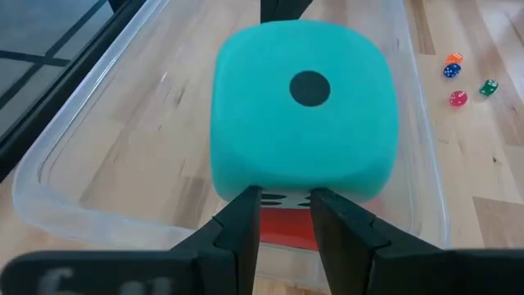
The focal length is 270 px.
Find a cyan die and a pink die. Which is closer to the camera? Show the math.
Cyan die: pixel (304, 113), depth ≈ 10.9 cm
Pink die: pixel (459, 95), depth ≈ 33.7 cm
Comparison: 10.9 < 33.7
Closer to the camera: cyan die
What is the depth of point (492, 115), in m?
0.328
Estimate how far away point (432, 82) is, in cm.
36.4
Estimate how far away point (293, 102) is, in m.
0.111
